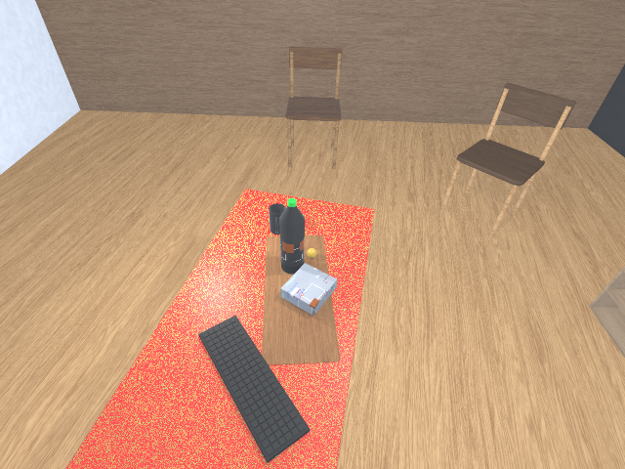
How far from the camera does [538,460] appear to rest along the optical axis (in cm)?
144.1

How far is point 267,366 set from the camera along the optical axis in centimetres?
105.3

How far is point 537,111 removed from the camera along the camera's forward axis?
2.252m

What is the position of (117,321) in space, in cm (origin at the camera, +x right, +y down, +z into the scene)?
(-102.3, 45.9, 186.4)

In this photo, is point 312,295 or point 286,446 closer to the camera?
point 286,446

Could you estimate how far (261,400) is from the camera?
97.8 centimetres

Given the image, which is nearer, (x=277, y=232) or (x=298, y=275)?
(x=298, y=275)

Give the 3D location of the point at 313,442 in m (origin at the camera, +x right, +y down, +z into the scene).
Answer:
(0.004, 0.537, 0.919)

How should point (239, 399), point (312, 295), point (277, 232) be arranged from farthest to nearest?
point (277, 232)
point (312, 295)
point (239, 399)

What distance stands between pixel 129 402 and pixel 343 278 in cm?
77.5

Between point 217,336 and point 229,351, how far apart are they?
71mm

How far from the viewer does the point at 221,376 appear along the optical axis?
3.375ft

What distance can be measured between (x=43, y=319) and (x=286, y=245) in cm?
150.6

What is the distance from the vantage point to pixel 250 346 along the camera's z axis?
1098 millimetres

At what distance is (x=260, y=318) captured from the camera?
119.7 centimetres

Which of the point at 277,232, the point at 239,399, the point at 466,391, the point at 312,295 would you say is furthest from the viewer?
the point at 466,391

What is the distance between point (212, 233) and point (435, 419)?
5.557 feet

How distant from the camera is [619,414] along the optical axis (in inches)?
62.50

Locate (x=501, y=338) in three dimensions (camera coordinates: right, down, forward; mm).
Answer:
(990, 545, 1861)

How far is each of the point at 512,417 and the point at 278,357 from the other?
1.172m

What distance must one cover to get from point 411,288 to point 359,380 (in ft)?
2.193

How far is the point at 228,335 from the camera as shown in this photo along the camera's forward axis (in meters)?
1.124

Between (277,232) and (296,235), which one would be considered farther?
(277,232)
